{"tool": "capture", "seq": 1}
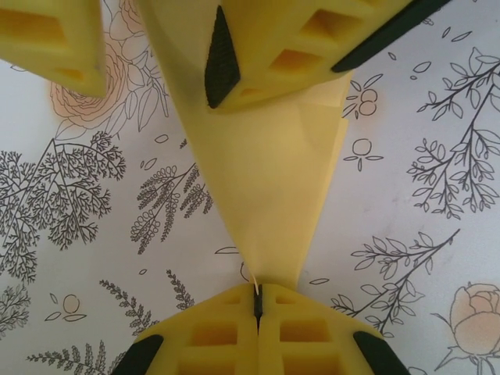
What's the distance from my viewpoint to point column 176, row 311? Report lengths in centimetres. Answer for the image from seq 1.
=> About 10.4 cm
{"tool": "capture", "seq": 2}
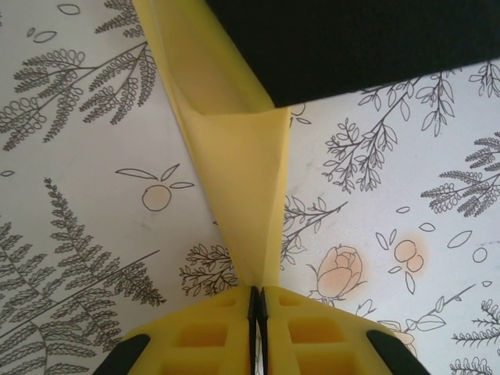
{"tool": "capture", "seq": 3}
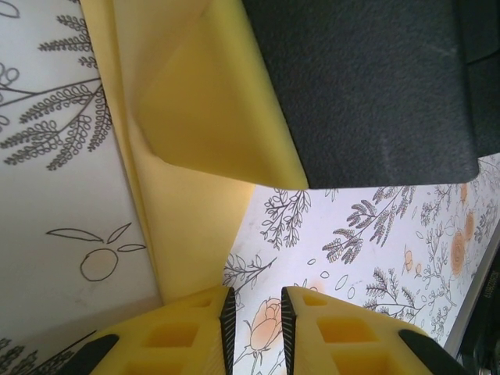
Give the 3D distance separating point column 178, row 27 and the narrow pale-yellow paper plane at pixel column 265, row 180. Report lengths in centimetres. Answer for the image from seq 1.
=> About 6.7 cm
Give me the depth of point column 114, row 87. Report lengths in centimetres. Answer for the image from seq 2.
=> About 8.8 cm
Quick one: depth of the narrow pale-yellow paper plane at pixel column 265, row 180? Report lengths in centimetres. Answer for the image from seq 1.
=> About 9.9 cm
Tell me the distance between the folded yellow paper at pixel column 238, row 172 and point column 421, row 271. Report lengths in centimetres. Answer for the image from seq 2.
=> About 7.6 cm
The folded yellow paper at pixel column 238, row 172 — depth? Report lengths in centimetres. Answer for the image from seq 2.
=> About 9.5 cm
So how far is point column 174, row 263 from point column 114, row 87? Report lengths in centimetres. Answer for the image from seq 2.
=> About 5.5 cm
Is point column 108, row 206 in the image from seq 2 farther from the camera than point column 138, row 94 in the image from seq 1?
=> No
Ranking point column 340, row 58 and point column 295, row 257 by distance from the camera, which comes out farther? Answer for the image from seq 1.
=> Point column 295, row 257
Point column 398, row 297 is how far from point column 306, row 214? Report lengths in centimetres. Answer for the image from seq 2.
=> About 4.7 cm
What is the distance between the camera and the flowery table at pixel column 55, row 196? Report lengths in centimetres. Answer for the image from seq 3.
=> About 6.8 cm
